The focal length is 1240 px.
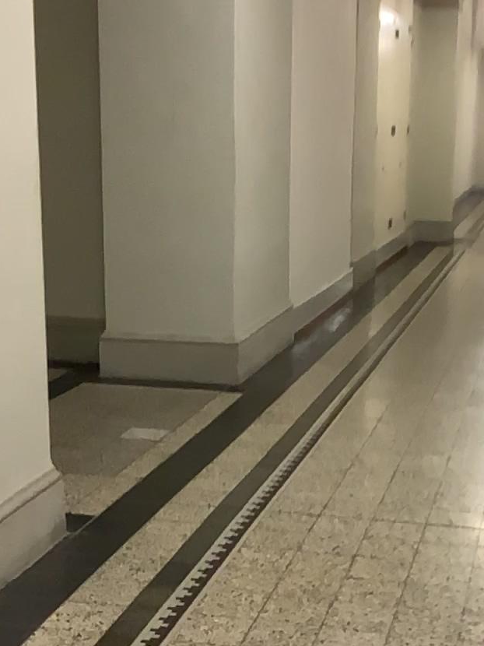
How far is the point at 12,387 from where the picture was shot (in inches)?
160

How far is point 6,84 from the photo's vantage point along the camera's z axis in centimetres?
389

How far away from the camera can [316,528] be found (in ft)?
14.6

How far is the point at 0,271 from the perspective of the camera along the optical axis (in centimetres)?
397

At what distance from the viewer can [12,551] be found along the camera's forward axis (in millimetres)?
4048

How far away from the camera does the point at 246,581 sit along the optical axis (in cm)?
397
